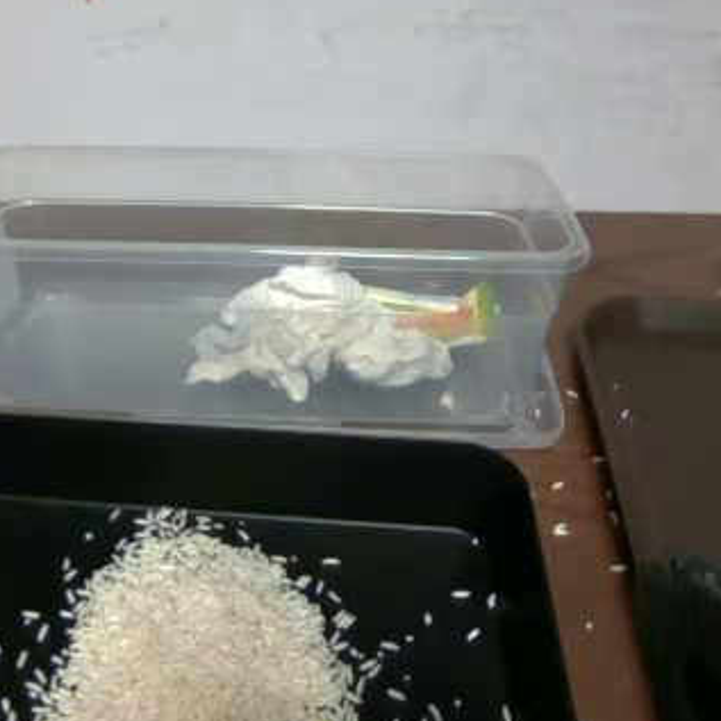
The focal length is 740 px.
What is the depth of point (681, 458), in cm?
35.0
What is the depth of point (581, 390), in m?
0.400
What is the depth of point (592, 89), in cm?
55.7
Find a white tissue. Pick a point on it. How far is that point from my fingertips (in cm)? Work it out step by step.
Where the fingertips would meet: pixel (303, 590), depth ≈ 9.5 cm
White tissue: pixel (301, 319), depth ≈ 33.3 cm
Ahead = object depth - fingertip depth = 33.3 - 9.5 = 23.8 cm
Right of the fingertips ≈ -0.3 cm
Down from the fingertips ≈ -3.8 cm
Straight-line distance = sqrt(ahead^2 + right^2 + down^2) = sqrt(23.8^2 + (-0.3)^2 + (-3.8)^2) = 24.1 cm
